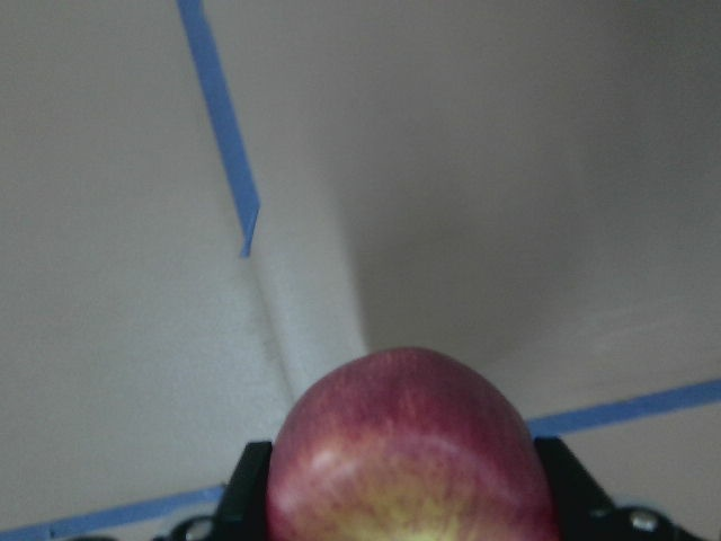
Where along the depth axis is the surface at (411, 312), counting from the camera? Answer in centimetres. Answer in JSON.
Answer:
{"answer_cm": 20.1}
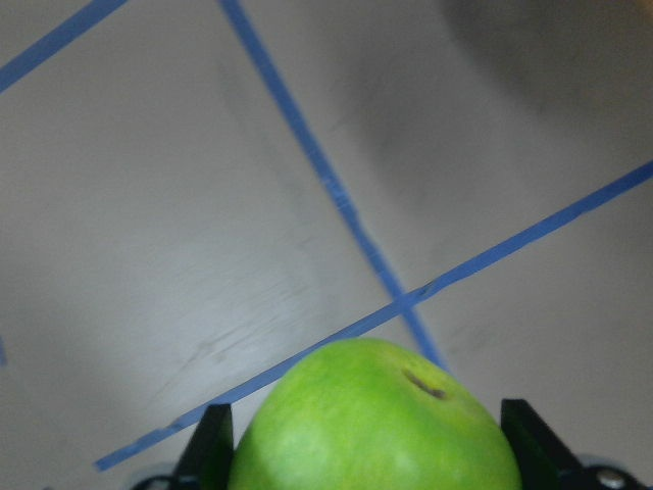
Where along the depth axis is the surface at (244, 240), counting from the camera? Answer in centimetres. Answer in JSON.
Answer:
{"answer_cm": 28.9}
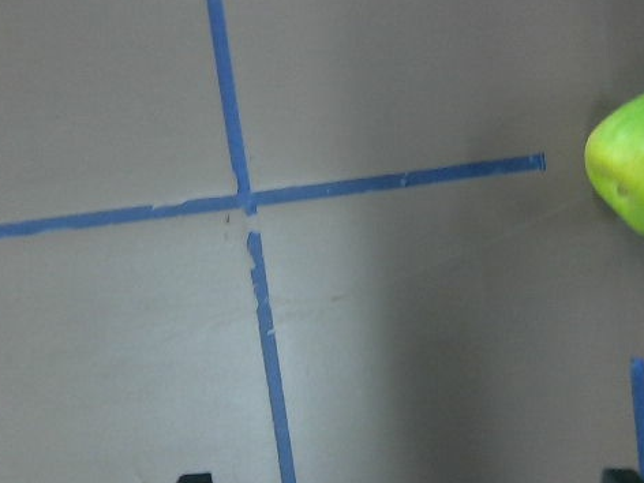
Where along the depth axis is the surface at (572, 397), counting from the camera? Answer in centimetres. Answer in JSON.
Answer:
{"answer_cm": 41.7}
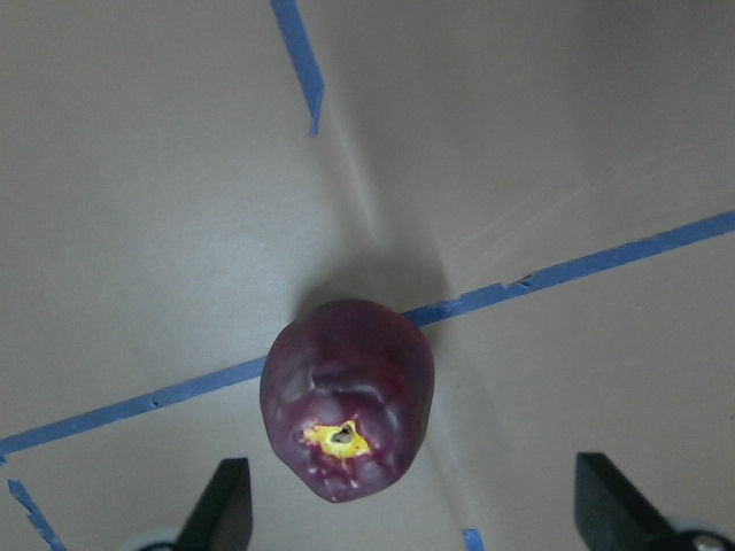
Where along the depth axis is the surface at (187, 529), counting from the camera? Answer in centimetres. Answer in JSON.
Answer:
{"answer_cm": 11.2}
